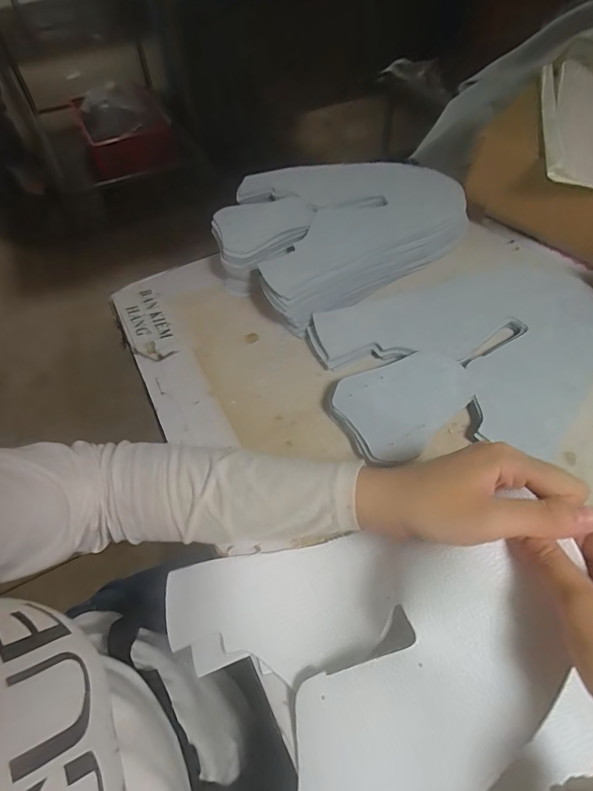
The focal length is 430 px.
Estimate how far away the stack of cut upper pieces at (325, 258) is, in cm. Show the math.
Edge pixels: (231, 288), (439, 172)
Real size ≈ 27.7 cm
Apparent size = √((439 − 231)² + (288 − 172)²) = 238 px
Distance from the camera = focal length × real size ÷ apparent size = 430 × 27.7 ÷ 238 = 50.0 cm
